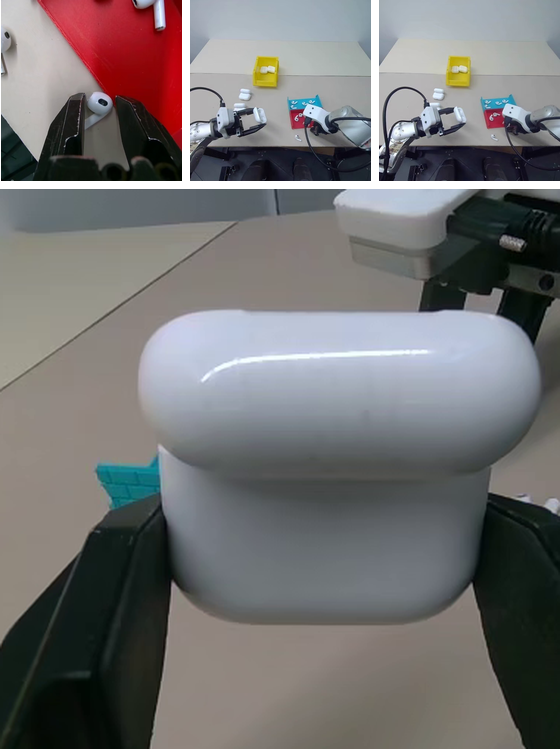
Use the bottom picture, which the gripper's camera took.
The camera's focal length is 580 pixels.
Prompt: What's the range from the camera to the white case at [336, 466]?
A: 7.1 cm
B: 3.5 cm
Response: A

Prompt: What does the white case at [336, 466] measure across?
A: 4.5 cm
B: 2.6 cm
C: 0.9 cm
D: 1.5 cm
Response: A

